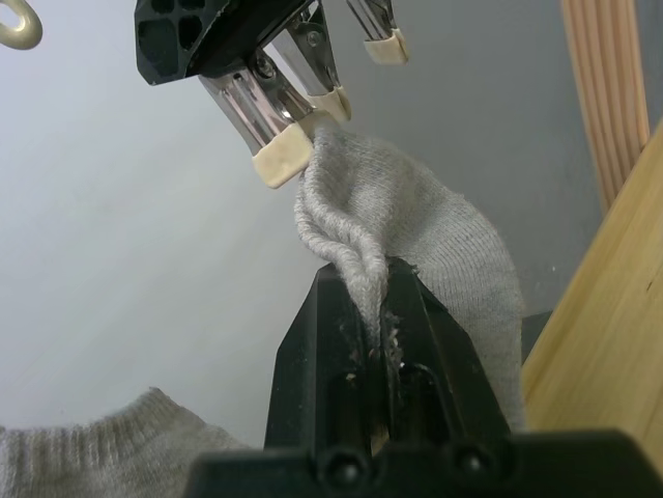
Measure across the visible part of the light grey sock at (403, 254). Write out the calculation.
Real span ~ 7.1 cm
Opposite edges: (303, 173), (519, 348)
Apparent span = sqrt((519 - 303)**2 + (348 - 173)**2) = 278 px
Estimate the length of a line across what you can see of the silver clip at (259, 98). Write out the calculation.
Real span ~ 1.9 cm
Opposite edges: (238, 69), (282, 130)
Apparent span = sqrt((282 - 238)**2 + (130 - 69)**2) = 75 px
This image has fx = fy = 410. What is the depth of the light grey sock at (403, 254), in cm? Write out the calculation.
Distance = focal length * real span / apparent span = 410 * 7.1 / 278 = 10.5 cm
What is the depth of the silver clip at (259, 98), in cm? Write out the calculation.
Distance = focal length * real span / apparent span = 410 * 1.9 / 75 = 10.4 cm
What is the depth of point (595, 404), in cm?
19.8
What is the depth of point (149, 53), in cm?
9.7
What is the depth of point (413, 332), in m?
0.068
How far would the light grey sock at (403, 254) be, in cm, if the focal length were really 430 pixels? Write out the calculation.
Distance = focal length * real span / apparent span = 430 * 7.1 / 278 = 11.0 cm
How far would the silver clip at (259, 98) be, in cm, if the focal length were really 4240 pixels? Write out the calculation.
Distance = focal length * real span / apparent span = 4240 * 1.9 / 75 = 107.4 cm
